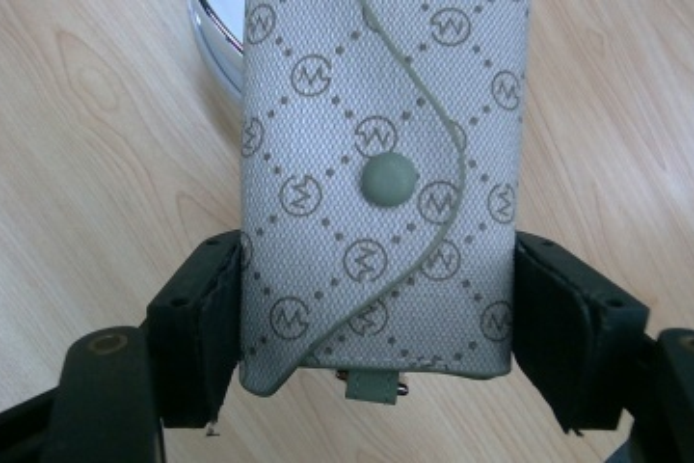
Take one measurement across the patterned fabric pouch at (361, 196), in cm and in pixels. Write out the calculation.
Physical size: about 5.5 cm
Opposite edges: (242, 196), (516, 198)
Size in the image = sqrt((516 - 242)^2 + (198 - 196)^2) = 274 px
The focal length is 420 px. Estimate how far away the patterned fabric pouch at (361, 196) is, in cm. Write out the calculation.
Distance from the camera = focal length * physical size / size in the image = 420 * 5.5 / 274 = 8.4 cm
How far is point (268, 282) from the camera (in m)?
0.085
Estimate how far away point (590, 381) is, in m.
0.067
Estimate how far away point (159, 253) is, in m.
0.216
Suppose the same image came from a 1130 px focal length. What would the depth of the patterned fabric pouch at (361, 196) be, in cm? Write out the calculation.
Distance from the camera = focal length * physical size / size in the image = 1130 * 5.5 / 274 = 22.7 cm
